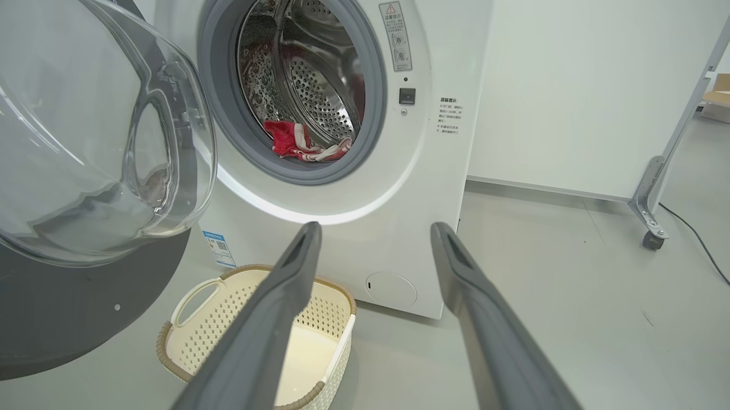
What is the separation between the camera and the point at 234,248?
63.6cm

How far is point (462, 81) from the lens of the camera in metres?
0.323

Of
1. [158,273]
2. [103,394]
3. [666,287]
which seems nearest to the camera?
[158,273]

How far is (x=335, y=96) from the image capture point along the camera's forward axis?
29.63 inches

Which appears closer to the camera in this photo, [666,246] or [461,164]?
[461,164]

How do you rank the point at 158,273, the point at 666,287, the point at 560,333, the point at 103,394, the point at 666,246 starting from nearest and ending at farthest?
the point at 158,273 → the point at 103,394 → the point at 560,333 → the point at 666,287 → the point at 666,246

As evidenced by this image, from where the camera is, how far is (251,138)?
1.680 feet

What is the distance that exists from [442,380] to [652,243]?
75.6cm

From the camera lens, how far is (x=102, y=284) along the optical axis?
0.270 m

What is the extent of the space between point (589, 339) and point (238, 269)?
2.309 ft

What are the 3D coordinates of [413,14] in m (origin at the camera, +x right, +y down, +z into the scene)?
(0.054, -0.211, 0.313)

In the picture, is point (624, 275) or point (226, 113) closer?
point (226, 113)

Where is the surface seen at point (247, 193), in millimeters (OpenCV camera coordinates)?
(-228, -17, 545)

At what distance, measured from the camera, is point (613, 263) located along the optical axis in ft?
2.371

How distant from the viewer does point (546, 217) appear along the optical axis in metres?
0.899

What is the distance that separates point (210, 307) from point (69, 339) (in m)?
0.262

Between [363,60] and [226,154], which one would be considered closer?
[363,60]

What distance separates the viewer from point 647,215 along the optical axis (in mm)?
816

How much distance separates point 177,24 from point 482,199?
953 mm

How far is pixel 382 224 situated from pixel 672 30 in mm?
846

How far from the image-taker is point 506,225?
87.1 centimetres

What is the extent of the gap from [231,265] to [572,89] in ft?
3.327

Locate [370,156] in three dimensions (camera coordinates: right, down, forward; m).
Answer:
(0.009, -0.070, 0.431)
